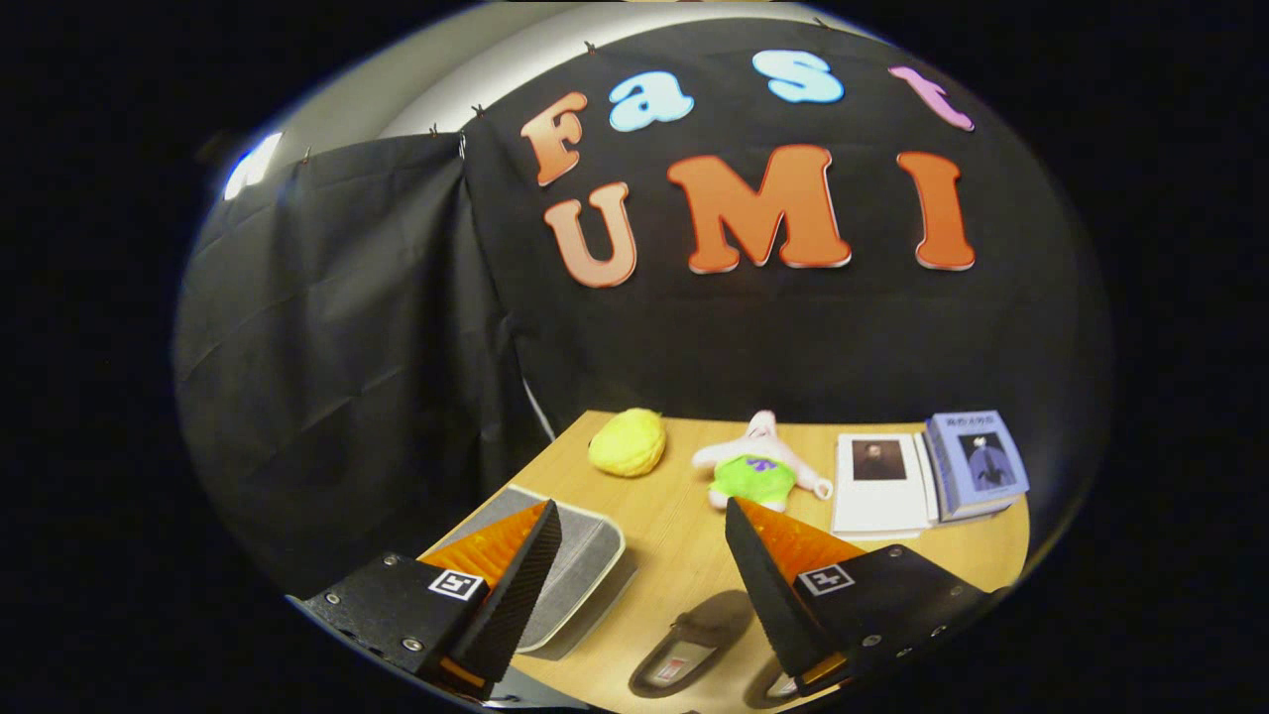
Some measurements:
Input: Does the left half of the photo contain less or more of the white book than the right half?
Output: less
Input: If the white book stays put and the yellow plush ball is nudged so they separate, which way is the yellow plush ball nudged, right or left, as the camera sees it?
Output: left
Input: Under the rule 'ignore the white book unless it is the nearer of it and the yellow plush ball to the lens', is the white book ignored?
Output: no
